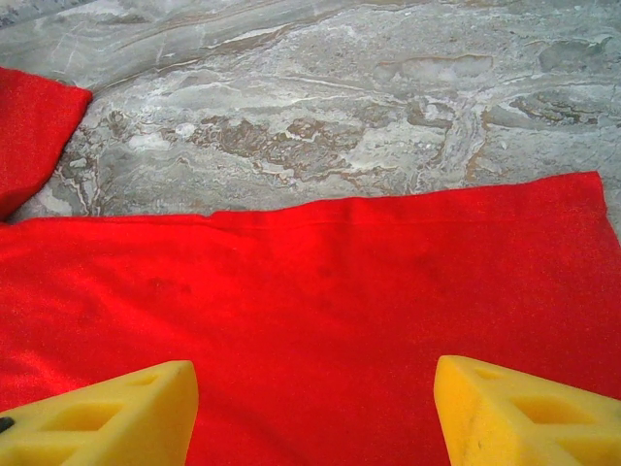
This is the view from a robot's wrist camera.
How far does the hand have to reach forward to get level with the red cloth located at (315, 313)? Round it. 8cm
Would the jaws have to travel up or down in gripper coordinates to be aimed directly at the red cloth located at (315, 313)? down
